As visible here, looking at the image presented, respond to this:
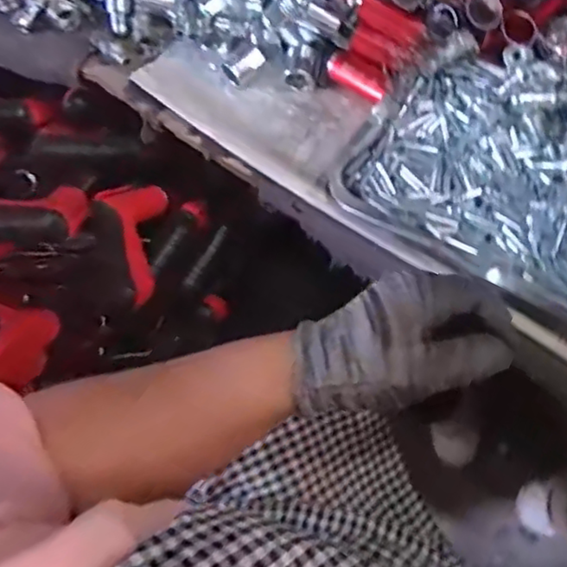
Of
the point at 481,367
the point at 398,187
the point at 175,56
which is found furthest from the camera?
the point at 175,56

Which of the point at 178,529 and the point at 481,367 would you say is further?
the point at 481,367

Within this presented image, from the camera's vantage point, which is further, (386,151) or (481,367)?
(386,151)

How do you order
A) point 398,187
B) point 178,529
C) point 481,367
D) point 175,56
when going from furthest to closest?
point 175,56 → point 398,187 → point 481,367 → point 178,529

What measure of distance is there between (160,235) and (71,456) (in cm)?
29.4

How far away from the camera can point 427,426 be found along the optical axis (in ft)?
3.200

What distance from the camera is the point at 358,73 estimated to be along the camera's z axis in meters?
0.515

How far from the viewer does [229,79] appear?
1.867ft

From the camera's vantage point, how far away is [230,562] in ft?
1.000

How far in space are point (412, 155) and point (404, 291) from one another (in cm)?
16.9

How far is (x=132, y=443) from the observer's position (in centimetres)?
40.5

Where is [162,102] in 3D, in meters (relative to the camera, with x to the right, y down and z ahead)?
(-0.104, -0.161, 0.554)

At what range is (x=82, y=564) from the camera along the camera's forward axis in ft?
0.894

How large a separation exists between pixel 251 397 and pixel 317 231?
6.99 inches

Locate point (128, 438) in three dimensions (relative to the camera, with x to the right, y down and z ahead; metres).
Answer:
(-0.084, 0.083, 0.406)

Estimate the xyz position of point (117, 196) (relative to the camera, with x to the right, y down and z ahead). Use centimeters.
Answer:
(-15.3, -8.8, 62.7)

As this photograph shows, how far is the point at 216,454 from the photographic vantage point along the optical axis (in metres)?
0.413

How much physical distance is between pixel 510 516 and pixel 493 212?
640 mm

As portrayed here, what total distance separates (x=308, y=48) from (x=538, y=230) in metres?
0.261

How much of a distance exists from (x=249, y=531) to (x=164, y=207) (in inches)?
16.18

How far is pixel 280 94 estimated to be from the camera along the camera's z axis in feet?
1.828

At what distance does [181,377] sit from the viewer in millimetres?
413
